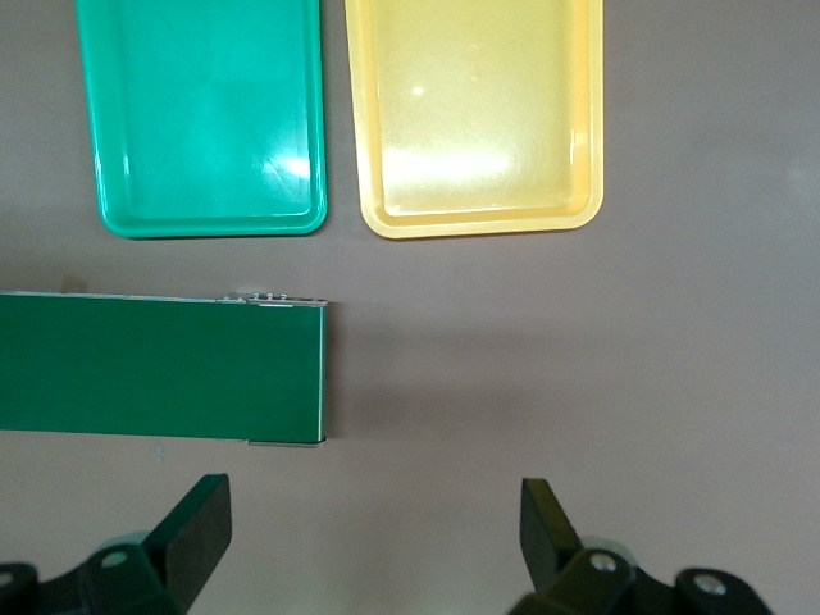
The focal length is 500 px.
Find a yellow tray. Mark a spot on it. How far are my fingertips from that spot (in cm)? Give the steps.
Where the fingertips would meet: at (380, 490), depth ≈ 16.4 cm
Yellow tray: at (477, 213), depth ≈ 56.3 cm
Forward = object depth − fingertip depth = 56.3 − 16.4 = 39.9 cm
Right of the fingertips ≈ 8.3 cm
Down from the fingertips ≈ -16.9 cm
Distance = √(forward² + right² + down²) = √(39.9² + 8.3² + (-16.9)²) = 44.1 cm
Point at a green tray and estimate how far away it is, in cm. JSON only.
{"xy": [205, 218], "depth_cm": 56.5}
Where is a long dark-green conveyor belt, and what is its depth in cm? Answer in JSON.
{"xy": [154, 364], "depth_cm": 52.2}
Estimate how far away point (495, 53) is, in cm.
53.9
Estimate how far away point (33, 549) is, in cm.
62.8
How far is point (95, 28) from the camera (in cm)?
52.5
